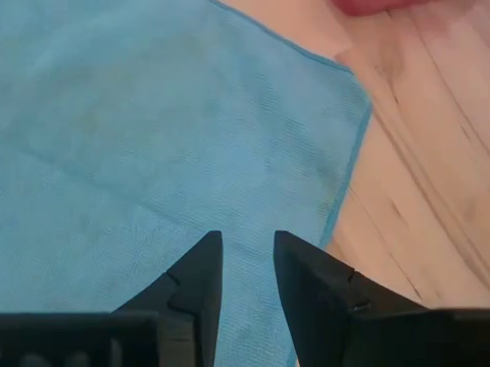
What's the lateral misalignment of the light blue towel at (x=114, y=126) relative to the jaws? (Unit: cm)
left 7.3 centimetres
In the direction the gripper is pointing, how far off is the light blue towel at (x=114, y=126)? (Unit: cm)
around 10.5 centimetres
